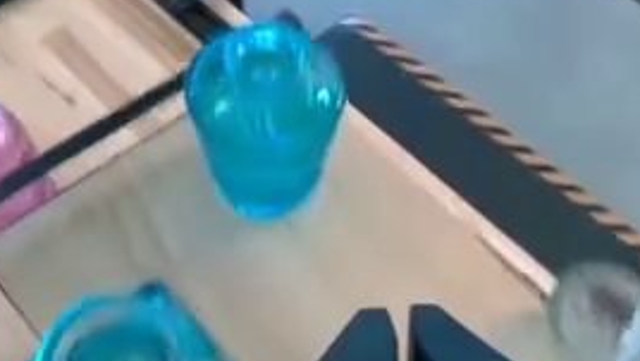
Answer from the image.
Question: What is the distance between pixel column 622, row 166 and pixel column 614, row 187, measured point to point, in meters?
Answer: 0.059 meters

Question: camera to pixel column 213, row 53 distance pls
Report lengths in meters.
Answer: 0.334 meters

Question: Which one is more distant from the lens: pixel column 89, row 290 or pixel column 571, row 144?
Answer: pixel column 571, row 144

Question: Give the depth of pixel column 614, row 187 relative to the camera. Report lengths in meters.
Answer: 1.581 meters

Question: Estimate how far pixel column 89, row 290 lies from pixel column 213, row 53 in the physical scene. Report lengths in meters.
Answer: 0.128 meters

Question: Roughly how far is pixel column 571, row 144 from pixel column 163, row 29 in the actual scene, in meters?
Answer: 1.193 meters

